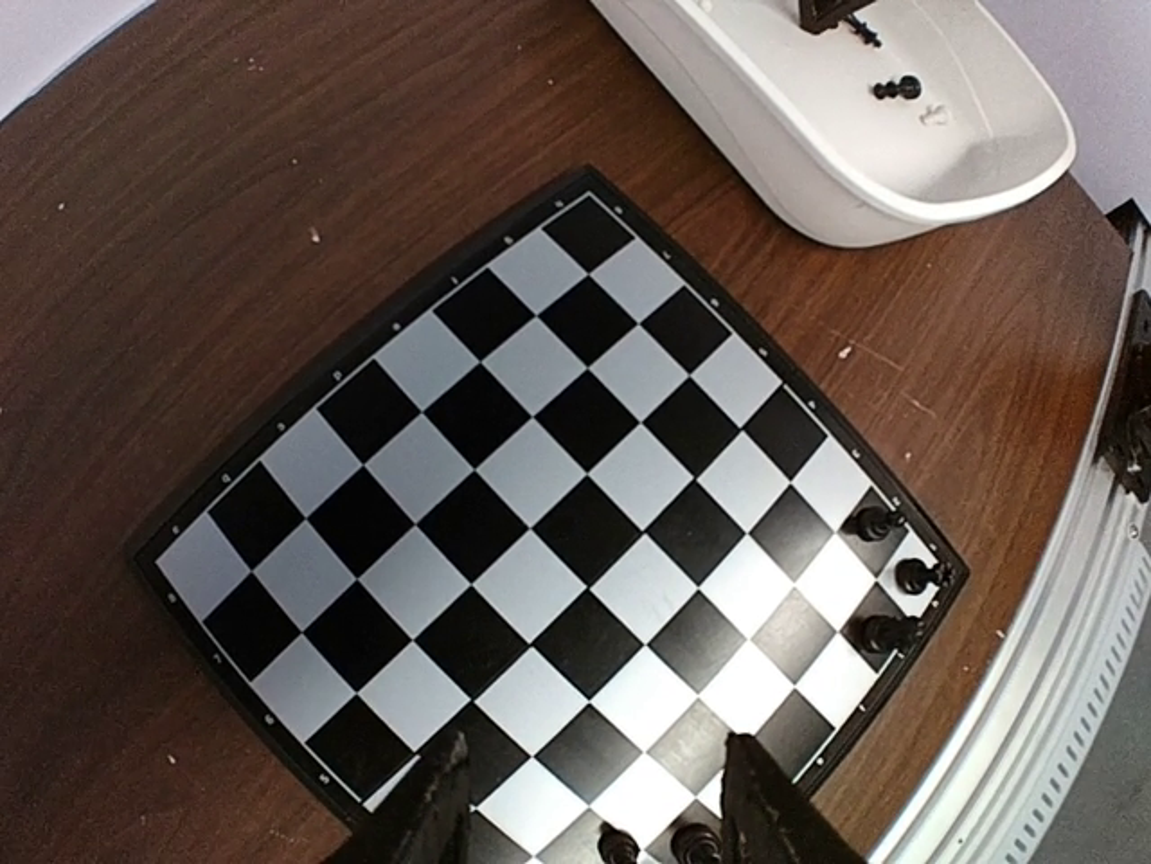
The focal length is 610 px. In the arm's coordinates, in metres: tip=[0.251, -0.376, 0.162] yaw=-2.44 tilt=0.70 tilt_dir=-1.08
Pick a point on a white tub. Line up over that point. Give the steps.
White tub: pixel (758, 76)
Spot straight below the gripper: (537, 677)
Offset right in the picture ≈ 0.081 m
Offset up in the picture ≈ 0.245 m
Picture right, in the arm's axes = (cos(yaw), sin(yaw)) = (cos(-2.44), sin(-2.44)) = (-0.764, -0.645)
Picture up, in the arm's axes = (-sin(yaw), cos(yaw)) = (0.645, -0.764)
Move = offset right * picture right + offset up * picture up = 0.081 * (-0.764, -0.645) + 0.245 * (0.645, -0.764) = (0.096, -0.239) m
Target = tip + move = (0.251, -0.376) + (0.096, -0.239) = (0.347, -0.615) m
Distance to move = sqrt(0.096^2 + (-0.239)^2) = 0.258 m
Lined up to begin with (within 0.02 m)? 0.258 >= 0.02, so no
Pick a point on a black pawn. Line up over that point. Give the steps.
Black pawn: pixel (889, 634)
Spot straight below the gripper: (537, 677)
Offset right in the picture ≈ 0.149 m
Offset up in the picture ≈ 0.010 m
Picture right, in the arm's axes = (cos(yaw), sin(yaw)) = (cos(-2.44), sin(-2.44)) = (-0.764, -0.645)
Picture up, in the arm's axes = (-sin(yaw), cos(yaw)) = (0.645, -0.764)
Move = offset right * picture right + offset up * picture up = 0.149 * (-0.764, -0.645) + 0.010 * (0.645, -0.764) = (-0.107, -0.104) m
Target = tip + move = (0.251, -0.376) + (-0.107, -0.104) = (0.144, -0.480) m
Distance to move = sqrt((-0.107)^2 + (-0.104)^2) = 0.149 m
Lined up to begin with (within 0.02 m)? 0.149 >= 0.02, so no
